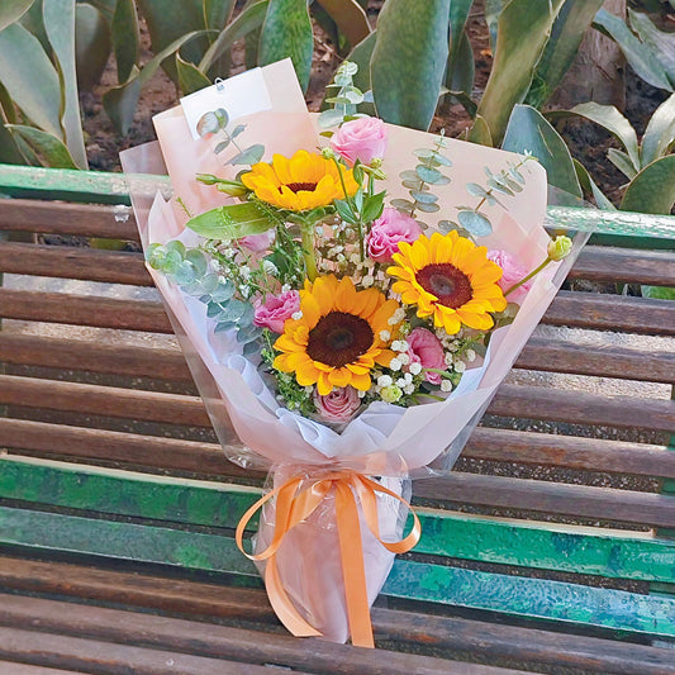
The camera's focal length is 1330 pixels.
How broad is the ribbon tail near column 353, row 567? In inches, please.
0.8 inches
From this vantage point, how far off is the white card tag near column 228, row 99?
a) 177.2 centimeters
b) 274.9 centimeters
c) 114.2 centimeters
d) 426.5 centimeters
c
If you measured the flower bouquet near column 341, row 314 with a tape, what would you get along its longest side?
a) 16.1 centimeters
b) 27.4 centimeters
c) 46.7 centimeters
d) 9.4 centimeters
c
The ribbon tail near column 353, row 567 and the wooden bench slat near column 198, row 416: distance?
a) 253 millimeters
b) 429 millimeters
a
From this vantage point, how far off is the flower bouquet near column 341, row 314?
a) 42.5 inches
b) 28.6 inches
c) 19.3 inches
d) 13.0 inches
a
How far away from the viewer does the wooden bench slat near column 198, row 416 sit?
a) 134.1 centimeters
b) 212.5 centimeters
a
